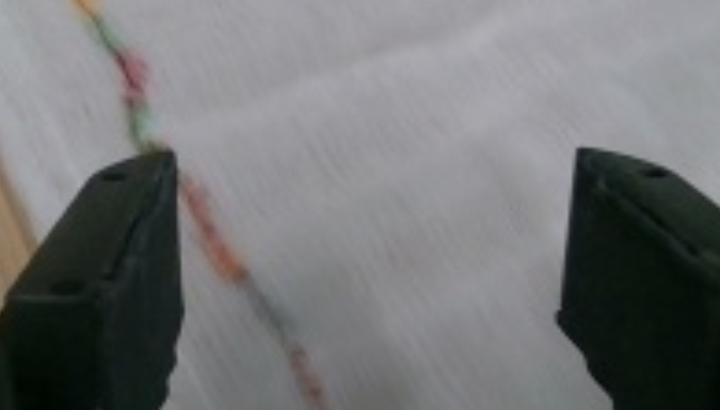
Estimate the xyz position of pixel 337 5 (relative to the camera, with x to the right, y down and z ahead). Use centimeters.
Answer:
(-0.5, -4.3, 17.1)

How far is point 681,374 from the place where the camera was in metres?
0.08

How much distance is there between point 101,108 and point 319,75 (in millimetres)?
44

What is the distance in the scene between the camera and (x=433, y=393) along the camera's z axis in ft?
0.46

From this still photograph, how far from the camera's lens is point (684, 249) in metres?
0.08

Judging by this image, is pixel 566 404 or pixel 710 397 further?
pixel 566 404

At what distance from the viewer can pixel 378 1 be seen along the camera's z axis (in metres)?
0.17

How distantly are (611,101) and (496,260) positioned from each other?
1.88 inches

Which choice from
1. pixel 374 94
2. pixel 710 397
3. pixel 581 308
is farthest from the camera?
pixel 374 94

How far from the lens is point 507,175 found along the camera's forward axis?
6.33 inches

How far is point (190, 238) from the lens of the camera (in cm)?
14.2

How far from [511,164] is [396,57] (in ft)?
0.11

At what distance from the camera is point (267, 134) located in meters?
0.15

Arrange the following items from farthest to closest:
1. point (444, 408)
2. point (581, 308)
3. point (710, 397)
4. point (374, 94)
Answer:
point (374, 94)
point (444, 408)
point (581, 308)
point (710, 397)

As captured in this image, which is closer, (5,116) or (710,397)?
(710,397)

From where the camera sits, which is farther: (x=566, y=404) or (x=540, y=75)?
(x=540, y=75)

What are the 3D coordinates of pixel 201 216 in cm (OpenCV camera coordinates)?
(-2.9, 0.2, 14.4)

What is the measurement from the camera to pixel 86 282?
6.7cm

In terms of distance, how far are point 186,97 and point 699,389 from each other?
10.9 centimetres

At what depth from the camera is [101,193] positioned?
0.273ft

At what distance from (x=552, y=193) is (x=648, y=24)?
54mm

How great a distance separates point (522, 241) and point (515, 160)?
1.8 centimetres

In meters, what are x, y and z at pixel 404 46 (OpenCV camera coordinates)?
(0.009, -0.034, 0.170)
